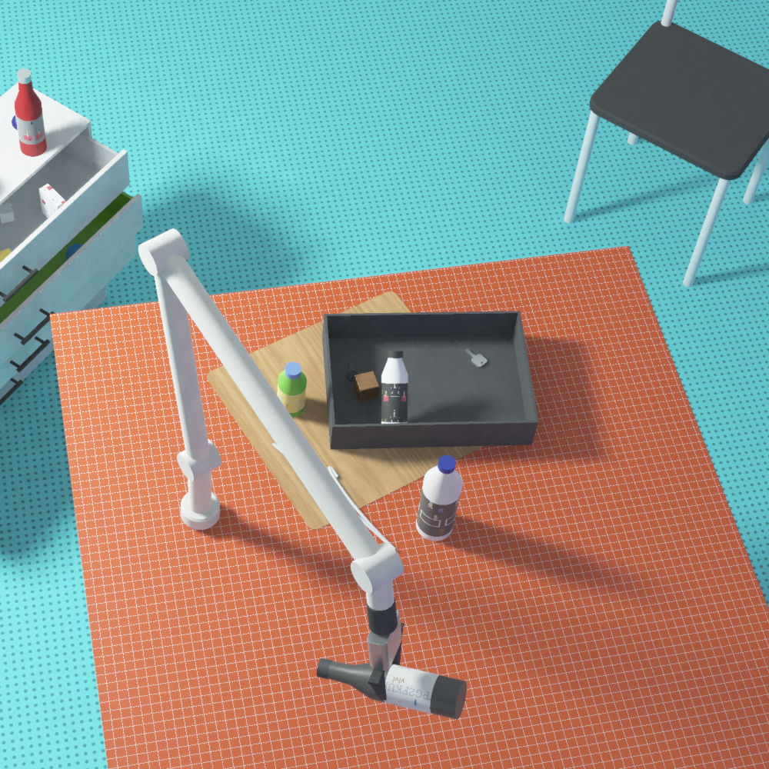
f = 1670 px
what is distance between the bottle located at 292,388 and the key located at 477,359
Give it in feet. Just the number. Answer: 1.3
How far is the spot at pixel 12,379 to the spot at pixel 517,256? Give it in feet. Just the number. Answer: 4.6
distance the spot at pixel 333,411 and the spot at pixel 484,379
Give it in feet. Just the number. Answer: 1.1
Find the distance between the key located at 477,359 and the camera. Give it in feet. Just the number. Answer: 10.6
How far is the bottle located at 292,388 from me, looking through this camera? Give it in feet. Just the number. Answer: 10.0
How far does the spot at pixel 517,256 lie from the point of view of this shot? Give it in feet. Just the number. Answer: 15.1
